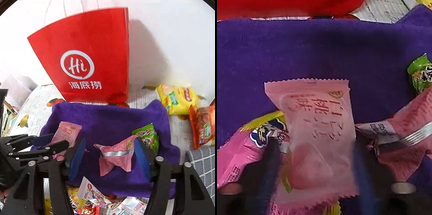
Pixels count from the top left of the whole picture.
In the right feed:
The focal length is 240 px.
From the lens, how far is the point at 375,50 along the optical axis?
0.26 m

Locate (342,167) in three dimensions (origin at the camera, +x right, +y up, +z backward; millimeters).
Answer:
(9, -32, -123)

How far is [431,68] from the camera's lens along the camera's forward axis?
25.3cm

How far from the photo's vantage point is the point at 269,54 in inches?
8.38

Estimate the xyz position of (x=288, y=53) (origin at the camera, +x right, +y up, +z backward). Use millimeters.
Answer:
(-35, 52, -220)

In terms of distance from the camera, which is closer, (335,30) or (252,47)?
(252,47)

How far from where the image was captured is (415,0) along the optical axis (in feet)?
1.03

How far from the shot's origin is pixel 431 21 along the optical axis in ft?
0.90

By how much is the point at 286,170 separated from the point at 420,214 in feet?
0.24

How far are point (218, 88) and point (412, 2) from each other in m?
0.30

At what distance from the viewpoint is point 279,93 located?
129 millimetres

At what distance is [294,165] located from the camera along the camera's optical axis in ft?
0.39

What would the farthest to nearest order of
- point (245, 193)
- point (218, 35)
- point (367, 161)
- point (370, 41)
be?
point (370, 41), point (218, 35), point (367, 161), point (245, 193)

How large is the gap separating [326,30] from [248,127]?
12.3cm

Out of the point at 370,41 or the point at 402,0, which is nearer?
the point at 370,41

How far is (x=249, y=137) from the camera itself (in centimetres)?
15.9

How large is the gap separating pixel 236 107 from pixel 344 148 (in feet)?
0.37
